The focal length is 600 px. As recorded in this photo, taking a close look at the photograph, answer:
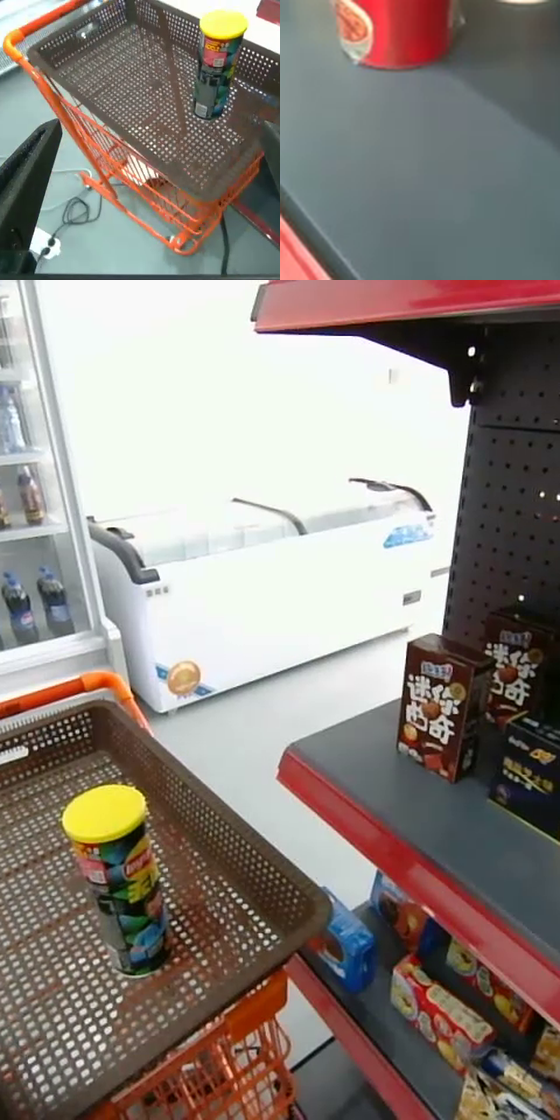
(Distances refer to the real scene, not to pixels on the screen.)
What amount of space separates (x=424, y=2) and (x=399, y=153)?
9.2cm

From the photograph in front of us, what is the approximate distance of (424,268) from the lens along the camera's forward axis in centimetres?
24.5

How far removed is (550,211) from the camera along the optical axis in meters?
0.265

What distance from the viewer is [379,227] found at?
0.261m

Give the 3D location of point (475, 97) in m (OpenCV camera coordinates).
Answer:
(0.030, -0.023, 0.325)

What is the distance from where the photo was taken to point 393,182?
0.915 ft

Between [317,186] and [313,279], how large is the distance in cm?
4.5

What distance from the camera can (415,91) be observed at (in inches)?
12.98

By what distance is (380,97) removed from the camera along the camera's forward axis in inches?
12.79

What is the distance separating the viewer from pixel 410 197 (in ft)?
0.894

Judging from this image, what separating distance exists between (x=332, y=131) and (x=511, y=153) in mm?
91

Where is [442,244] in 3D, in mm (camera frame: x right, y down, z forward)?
(10, 45, 253)

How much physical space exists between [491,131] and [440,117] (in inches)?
1.11

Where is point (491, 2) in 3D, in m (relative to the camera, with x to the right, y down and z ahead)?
(0.050, -0.095, 0.416)

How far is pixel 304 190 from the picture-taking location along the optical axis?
278mm

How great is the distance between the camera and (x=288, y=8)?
0.397 meters
